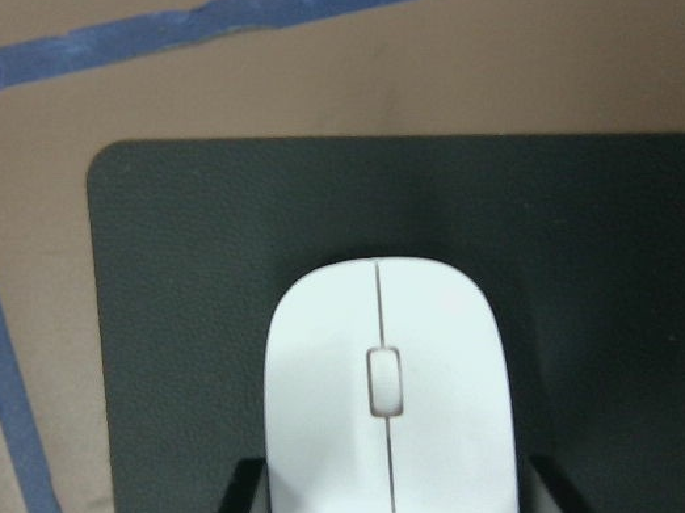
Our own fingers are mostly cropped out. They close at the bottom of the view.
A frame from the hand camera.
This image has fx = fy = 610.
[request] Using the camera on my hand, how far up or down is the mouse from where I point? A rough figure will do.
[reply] 19 mm up
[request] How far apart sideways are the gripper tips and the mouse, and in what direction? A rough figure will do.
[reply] 2 mm left
